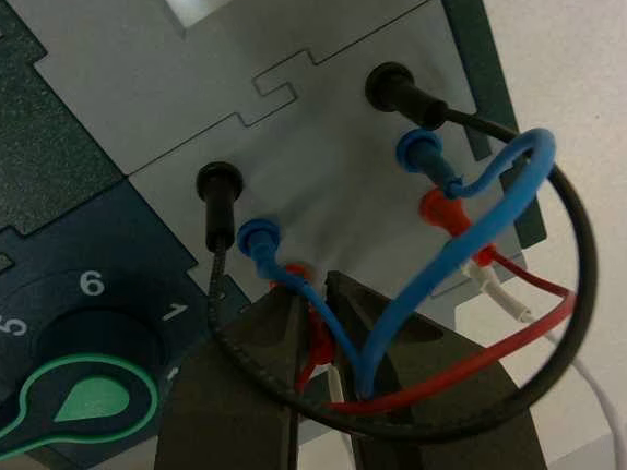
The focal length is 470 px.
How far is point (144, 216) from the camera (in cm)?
14.0
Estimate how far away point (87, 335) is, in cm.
14.4
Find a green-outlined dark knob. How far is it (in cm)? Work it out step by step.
Location: (92, 402)
Opposite edges: (54, 322), (75, 441)
Size in the image = sqrt((75 - 54)^2 + (441 - 322)^2) = 121 px
Physical size: about 4.1 cm
Depth = focal length * physical size / size in the image = 470 * 4.1 / 121 = 15.9 cm
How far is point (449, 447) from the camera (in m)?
0.069
